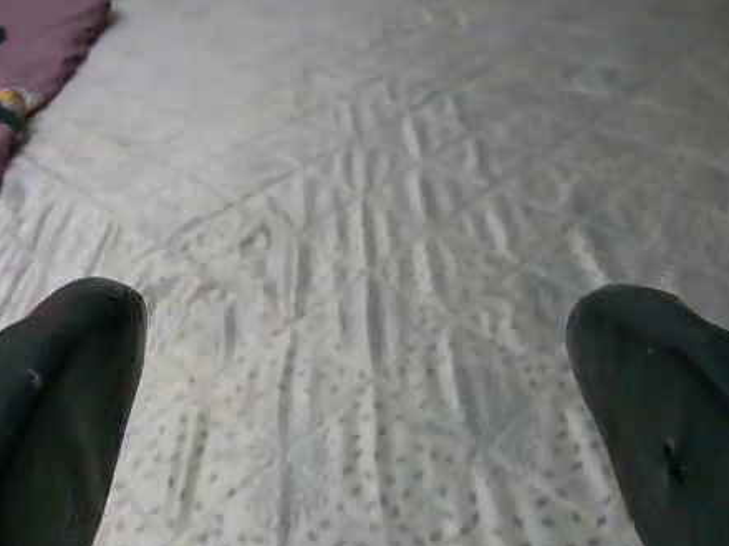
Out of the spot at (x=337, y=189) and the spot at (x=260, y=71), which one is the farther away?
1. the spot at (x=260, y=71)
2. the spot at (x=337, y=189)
1.

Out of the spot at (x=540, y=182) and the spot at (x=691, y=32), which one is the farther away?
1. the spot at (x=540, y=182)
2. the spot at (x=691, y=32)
2.

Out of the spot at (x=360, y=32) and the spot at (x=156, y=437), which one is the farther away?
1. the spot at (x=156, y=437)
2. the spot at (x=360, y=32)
2.

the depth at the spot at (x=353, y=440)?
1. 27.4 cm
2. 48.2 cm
2.

